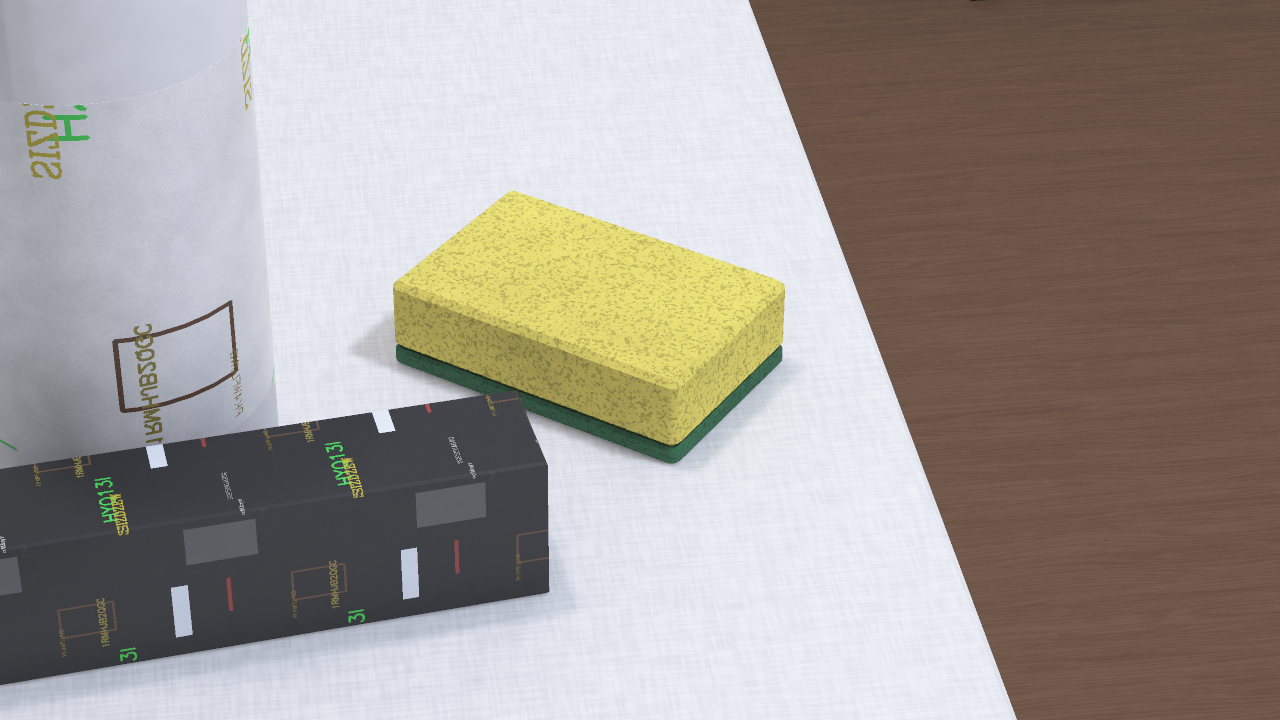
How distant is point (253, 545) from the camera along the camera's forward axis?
81.2 centimetres

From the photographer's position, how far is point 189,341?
2.685 feet

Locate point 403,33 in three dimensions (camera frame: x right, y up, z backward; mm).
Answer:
(-88, 122, -1120)

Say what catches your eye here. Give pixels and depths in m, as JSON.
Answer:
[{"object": "sponge", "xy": [591, 324], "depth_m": 0.908}]

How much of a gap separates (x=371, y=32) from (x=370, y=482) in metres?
0.344

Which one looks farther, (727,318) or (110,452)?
(727,318)

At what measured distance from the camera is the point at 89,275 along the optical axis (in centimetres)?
79.5

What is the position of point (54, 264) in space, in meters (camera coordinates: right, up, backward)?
(-0.155, 0.025, -0.794)

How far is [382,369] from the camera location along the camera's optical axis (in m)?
0.940

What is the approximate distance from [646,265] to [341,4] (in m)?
0.256

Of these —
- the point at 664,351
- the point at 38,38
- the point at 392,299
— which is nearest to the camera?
the point at 38,38

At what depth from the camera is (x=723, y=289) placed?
3.033 feet

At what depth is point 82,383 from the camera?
81.5 centimetres

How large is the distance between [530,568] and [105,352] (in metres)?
0.133

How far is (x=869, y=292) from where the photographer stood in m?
2.556

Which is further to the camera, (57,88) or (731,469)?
(731,469)

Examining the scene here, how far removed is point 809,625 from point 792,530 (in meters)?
0.043

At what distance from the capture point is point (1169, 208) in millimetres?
2671
